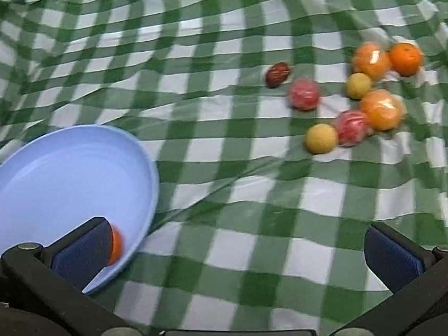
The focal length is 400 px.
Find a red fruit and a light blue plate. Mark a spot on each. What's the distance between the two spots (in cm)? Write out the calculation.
Red fruit: at (352, 126), depth ≈ 33.2 cm
Light blue plate: at (73, 176), depth ≈ 35.7 cm
Gap across the image ≈ 26.2 cm
Depth gap = 35.7 - 33.2 = 2.5 cm
Total distance = sqrt(gap across the image^2 + depth gap^2) = sqrt(26.2^2 + 2.5^2) = 26.3 cm
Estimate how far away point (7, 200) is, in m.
0.339
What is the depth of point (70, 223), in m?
0.319
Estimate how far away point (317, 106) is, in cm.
38.1
